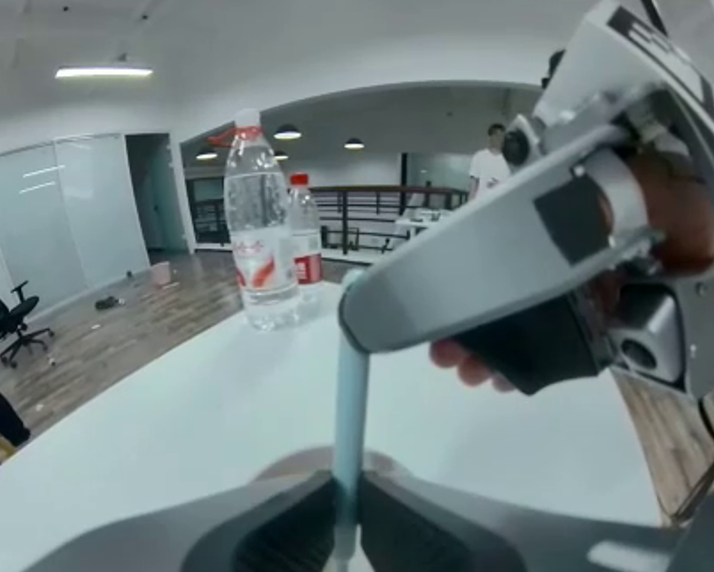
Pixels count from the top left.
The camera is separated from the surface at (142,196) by 4.66 m.
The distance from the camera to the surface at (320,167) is 6.17 m.
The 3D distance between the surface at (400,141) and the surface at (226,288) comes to 5.27 m.
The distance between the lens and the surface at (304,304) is 0.48 m.
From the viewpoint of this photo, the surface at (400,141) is 6.09 m away.
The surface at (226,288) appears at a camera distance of 2.93 m.
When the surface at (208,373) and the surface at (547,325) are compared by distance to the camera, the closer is the surface at (547,325).
